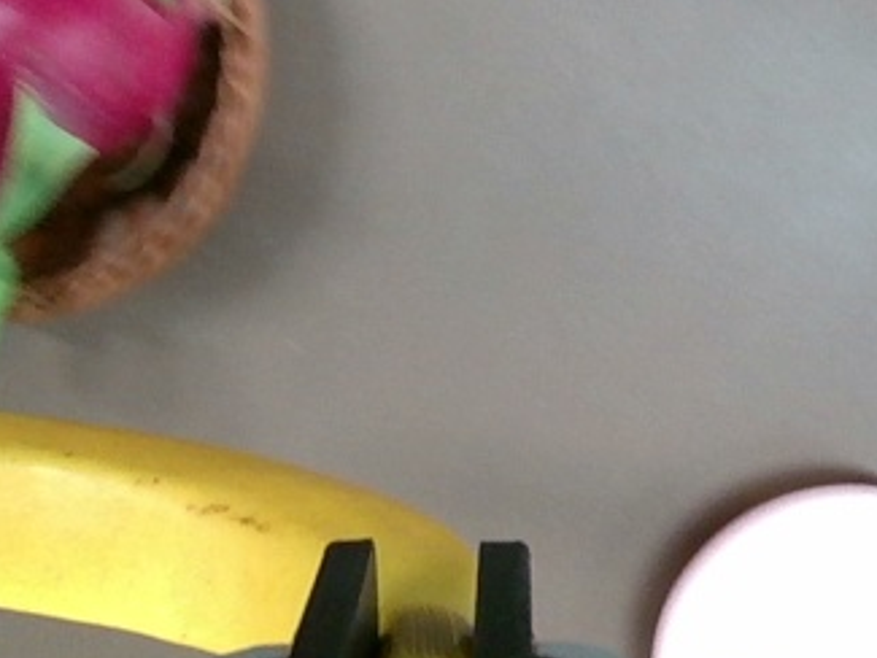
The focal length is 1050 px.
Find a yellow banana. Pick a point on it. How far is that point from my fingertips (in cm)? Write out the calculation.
Where the fingertips would meet: pixel (426, 597), depth ~ 16.4 cm
Yellow banana: pixel (168, 537), depth ~ 18.7 cm
Forward = object depth - fingertip depth = 18.7 - 16.4 = 2.3 cm
Right of the fingertips ~ -4.8 cm
Down from the fingertips ~ -0.2 cm
Straight-line distance = sqrt(forward**2 + right**2 + down**2) = sqrt(2.3**2 + (-4.8)**2 + (-0.2)**2) = 5.3 cm
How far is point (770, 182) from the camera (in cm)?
52.3
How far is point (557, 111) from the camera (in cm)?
51.3
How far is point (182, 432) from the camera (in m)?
0.536
